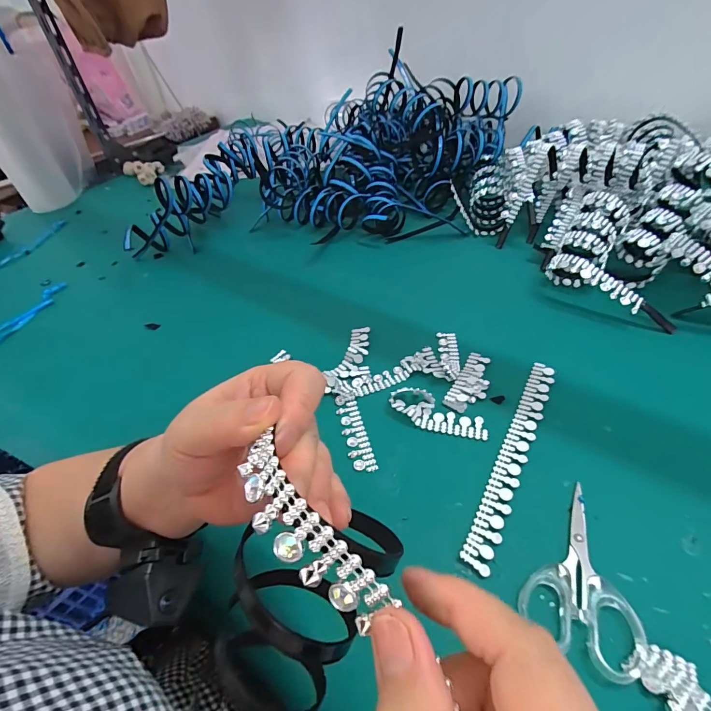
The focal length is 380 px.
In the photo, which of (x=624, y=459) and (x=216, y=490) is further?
(x=624, y=459)

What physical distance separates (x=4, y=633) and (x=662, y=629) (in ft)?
1.237

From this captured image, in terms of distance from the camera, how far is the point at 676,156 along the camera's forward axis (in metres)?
0.437

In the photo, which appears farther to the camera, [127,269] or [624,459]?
[127,269]

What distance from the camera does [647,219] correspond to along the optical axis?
0.438 meters

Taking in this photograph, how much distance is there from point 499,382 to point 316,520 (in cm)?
29.6

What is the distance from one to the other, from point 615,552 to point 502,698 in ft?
0.765

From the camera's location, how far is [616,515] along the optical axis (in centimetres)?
28.3

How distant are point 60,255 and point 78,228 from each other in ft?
0.344

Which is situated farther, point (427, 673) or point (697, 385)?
point (697, 385)

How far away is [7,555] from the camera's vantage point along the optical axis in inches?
9.16

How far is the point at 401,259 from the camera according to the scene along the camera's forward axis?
1.792 ft

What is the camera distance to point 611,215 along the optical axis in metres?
0.442

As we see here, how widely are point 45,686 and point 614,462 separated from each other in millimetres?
384

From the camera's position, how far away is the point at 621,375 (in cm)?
37.5

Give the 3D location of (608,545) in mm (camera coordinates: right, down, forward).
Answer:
(179, 134, 269)

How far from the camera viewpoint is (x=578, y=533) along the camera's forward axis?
27.2 cm

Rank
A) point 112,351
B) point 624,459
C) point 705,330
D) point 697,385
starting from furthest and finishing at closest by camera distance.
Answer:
1. point 112,351
2. point 705,330
3. point 697,385
4. point 624,459

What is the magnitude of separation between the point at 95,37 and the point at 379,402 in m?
0.839

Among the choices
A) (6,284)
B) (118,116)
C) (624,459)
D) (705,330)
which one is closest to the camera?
(624,459)

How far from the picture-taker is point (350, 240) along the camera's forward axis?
594 mm

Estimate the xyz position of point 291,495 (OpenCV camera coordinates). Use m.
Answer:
(-0.021, 0.046, 0.124)

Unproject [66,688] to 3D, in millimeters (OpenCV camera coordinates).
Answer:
(-136, 157, 180)
